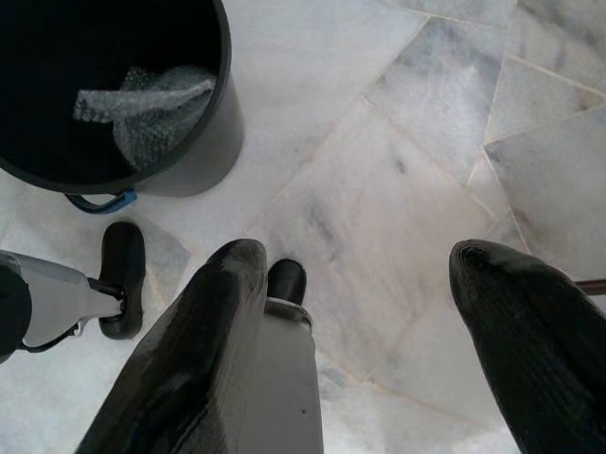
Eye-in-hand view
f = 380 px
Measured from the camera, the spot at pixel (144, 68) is 61.4 cm away.
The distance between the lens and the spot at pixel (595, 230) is 66.6 cm.
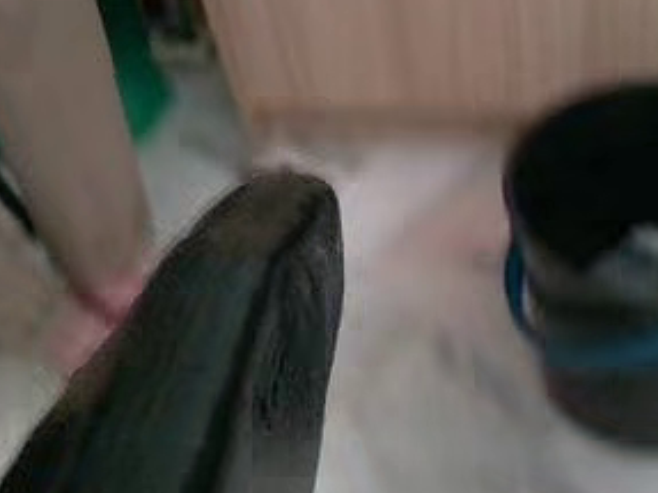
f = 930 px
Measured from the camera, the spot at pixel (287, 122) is 129.2 cm away.
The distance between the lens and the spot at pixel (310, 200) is 8.7 cm.
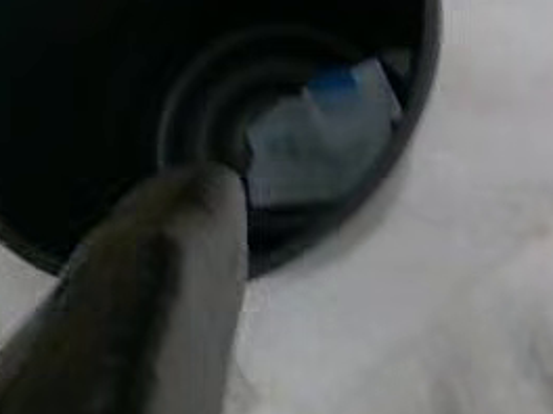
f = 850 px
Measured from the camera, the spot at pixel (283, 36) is 71.3 cm away.
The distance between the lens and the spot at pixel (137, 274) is 6.9 cm.
